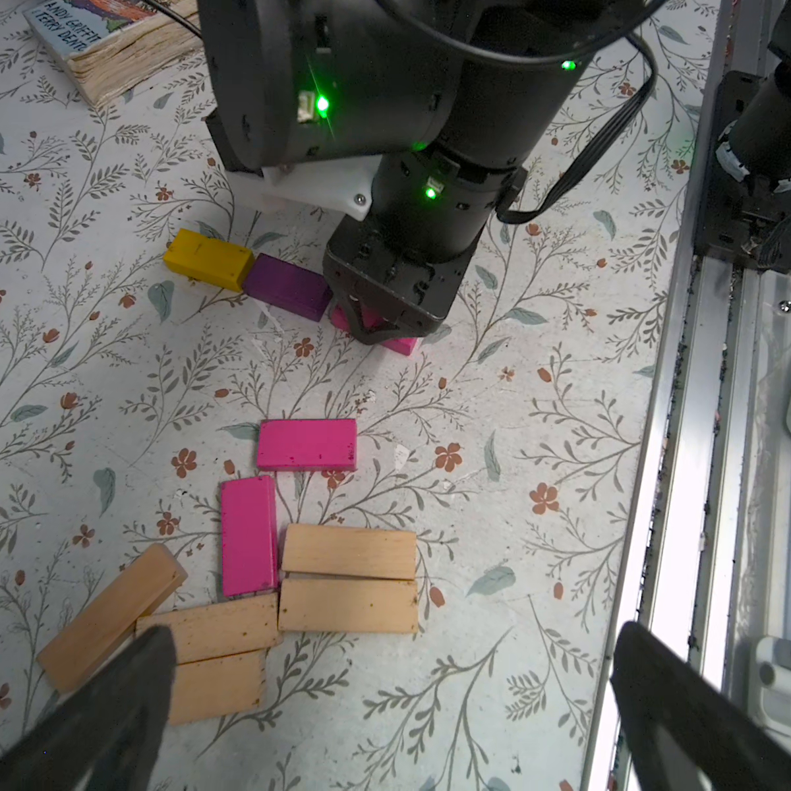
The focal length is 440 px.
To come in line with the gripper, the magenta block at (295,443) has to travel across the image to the right.
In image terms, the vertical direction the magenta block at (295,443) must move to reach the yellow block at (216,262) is up.
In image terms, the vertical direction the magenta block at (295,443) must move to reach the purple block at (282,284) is up.
